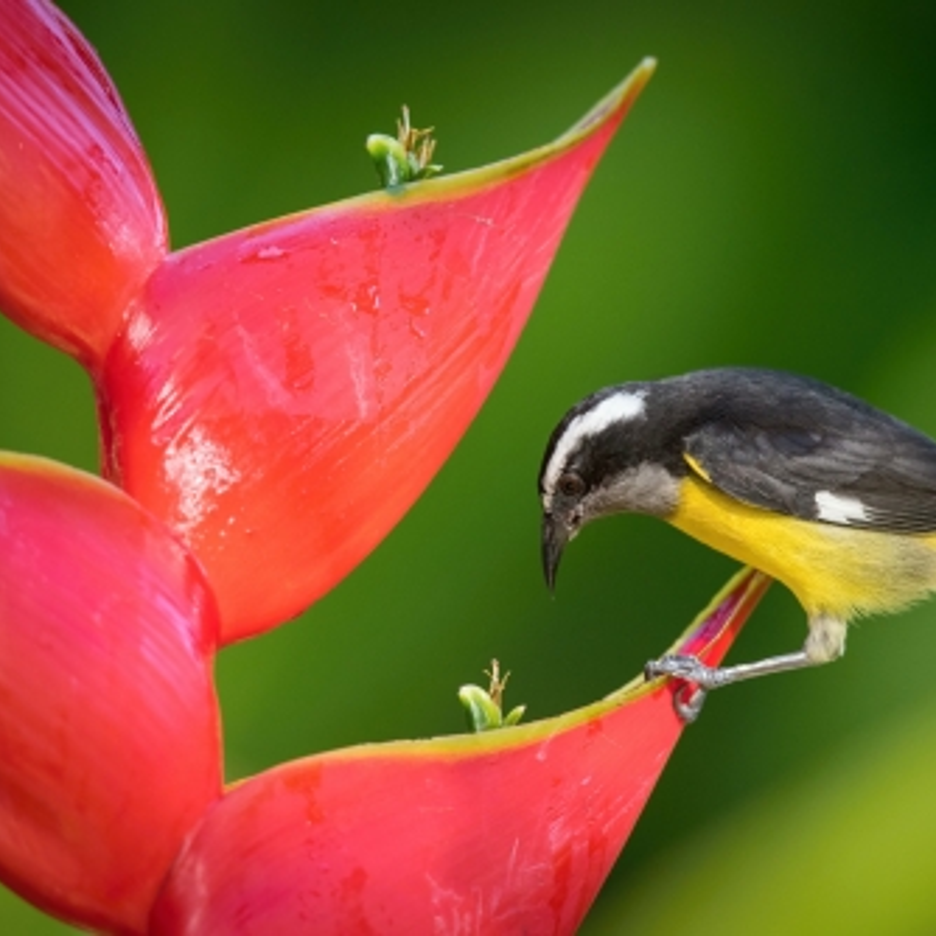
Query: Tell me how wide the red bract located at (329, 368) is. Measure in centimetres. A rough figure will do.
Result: 5cm.
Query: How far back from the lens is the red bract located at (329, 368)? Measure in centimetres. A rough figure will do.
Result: 41cm.
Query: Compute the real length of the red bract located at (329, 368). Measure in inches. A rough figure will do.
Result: 4in.
